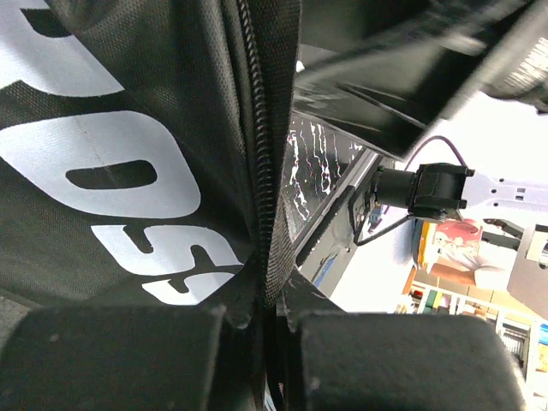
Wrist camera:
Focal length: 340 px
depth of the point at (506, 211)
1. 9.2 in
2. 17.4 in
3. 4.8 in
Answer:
2
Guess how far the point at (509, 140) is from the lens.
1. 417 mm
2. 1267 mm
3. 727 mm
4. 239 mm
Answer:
3
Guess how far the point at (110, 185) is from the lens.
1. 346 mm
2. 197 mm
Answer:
2
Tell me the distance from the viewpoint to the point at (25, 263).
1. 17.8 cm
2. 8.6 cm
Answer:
1
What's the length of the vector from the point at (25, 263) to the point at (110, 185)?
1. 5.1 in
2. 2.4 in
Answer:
2
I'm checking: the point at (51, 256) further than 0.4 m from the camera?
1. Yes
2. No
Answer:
2
